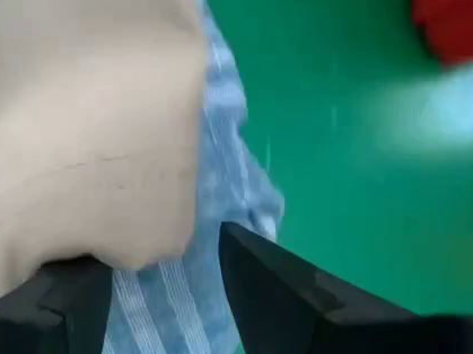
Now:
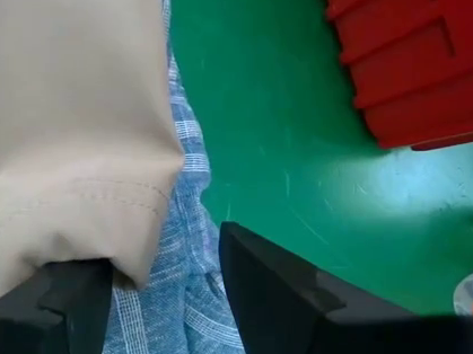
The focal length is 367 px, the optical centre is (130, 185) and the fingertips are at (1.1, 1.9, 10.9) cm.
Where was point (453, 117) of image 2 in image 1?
out of view
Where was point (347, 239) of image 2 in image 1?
[405, 172]
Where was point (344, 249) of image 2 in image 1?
[402, 183]
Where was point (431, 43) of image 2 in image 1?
out of view
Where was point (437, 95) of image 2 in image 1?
out of view
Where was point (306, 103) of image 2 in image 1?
[354, 19]
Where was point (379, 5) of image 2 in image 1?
out of view
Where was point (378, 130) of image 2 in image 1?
[442, 42]
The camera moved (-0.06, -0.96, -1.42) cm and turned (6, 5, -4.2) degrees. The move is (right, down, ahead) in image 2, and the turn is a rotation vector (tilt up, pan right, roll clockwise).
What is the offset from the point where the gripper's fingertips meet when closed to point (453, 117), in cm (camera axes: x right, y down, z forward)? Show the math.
Same point in image 1: out of view, so can't triangulate
Depth ≈ 20.7 cm
Right of the camera ≈ 18.5 cm
Down from the camera ≈ -3.9 cm
From the fingertips = (right, down, depth) − fingertips = (18.5, -3.9, 20.7) − (1.1, 1.9, 10.9) = (17.4, -5.8, 9.8) cm
Between the fingers? no
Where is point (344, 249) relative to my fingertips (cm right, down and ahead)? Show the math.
Same point in image 1: (402, 183)
Lens distortion: small, but the point shifts too little to triangulate reliably
Depth ≈ 23.7 cm
Right of the camera ≈ 14.0 cm
Down from the camera ≈ 4.2 cm
From the fingertips = (right, down, depth) − fingertips = (14.0, 4.2, 23.7) − (1.1, 1.9, 10.9) = (12.9, 2.3, 12.8) cm
Between the fingers? no
